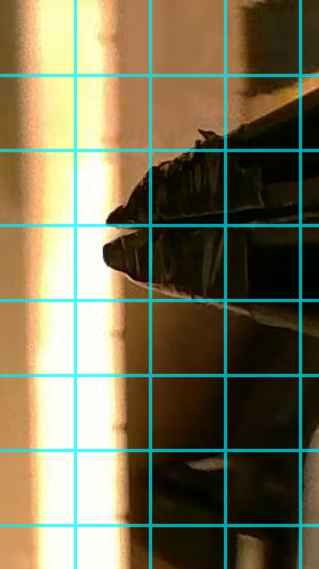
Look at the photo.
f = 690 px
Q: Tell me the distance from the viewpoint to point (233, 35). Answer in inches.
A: 25.7
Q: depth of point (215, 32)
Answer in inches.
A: 25.3
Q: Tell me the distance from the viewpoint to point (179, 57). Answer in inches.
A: 24.7
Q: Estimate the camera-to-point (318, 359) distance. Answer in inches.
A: 18.0
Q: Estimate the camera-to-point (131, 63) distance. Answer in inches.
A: 23.8
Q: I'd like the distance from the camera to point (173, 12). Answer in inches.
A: 24.4
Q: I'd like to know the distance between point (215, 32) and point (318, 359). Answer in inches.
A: 13.6
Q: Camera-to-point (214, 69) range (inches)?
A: 25.4
